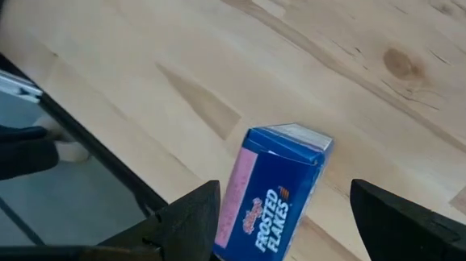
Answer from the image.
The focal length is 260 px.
Give the along-axis distance from the fingertip plane to the blue cereal box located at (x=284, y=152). Answer in a sentence.
Answer:
Counting only the direction the gripper points, the blue cereal box is ahead of the jaw tips by 2.0cm.
My hand camera: how far up or down to the blue cereal box from my aim? Answer in a sentence.
Answer:
Viewed through the wrist-mounted camera, the blue cereal box is displaced vertically from the gripper's boresight by 0.9cm up.
